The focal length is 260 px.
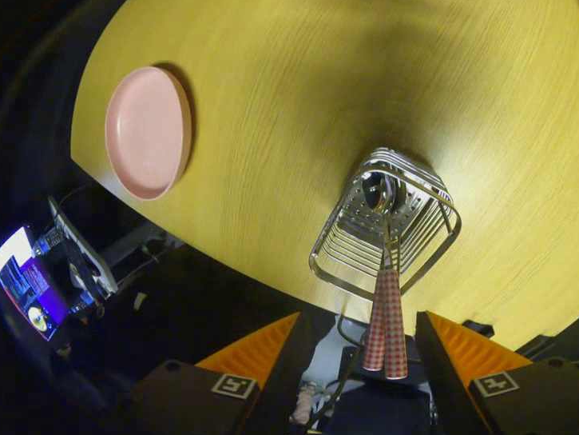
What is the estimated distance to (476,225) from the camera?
20.6 cm

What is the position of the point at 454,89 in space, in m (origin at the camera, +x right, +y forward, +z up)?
(0.126, 0.160, 0.126)

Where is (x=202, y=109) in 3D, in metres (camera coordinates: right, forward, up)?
(-0.116, 0.285, 0.145)

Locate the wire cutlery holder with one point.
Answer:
(386, 226)

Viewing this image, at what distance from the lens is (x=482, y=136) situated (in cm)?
16.7

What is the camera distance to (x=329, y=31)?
0.185 m

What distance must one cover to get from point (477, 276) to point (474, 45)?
274 mm

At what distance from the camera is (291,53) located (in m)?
0.211

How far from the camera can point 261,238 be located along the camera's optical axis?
33.2 cm

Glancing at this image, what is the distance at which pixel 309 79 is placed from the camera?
0.709 ft

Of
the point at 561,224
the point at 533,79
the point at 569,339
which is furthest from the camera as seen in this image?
the point at 569,339

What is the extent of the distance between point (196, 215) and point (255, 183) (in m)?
0.131

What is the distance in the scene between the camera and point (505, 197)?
0.179 meters

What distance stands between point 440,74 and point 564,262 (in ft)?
0.925

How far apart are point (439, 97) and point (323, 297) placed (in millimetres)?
301

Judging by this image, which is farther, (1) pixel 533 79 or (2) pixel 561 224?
(2) pixel 561 224

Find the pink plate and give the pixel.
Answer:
(147, 132)

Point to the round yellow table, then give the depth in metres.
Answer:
[527,158], 0.154 metres

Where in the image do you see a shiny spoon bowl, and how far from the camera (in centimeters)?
[379,193], 21.8 centimeters

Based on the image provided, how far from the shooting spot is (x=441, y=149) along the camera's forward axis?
19.1cm

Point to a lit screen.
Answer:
(28, 284)

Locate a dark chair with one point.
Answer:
(373, 420)
